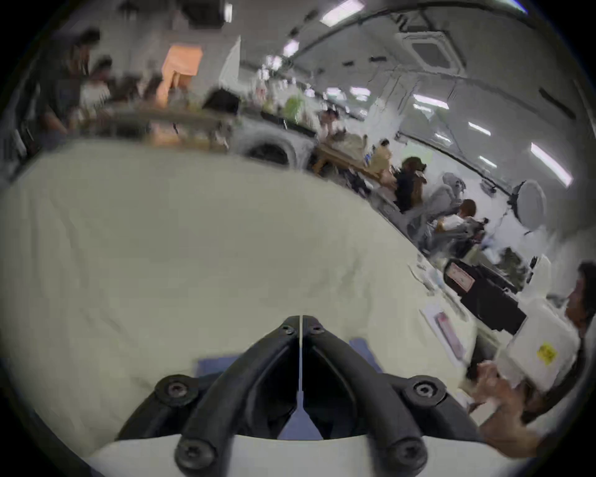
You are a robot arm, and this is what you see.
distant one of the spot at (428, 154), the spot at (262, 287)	the spot at (428, 154)
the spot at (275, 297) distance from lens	0.270 m
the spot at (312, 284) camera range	0.326 m
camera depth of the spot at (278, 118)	0.988 m
